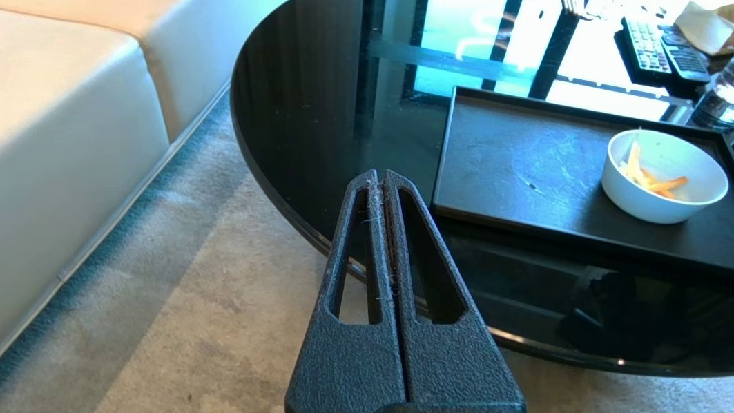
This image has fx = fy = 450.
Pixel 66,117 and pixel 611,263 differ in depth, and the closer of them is pixel 611,263.
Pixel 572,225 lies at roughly 51cm from the camera.
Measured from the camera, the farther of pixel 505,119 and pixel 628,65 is pixel 628,65.
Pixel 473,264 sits 46cm from the camera.
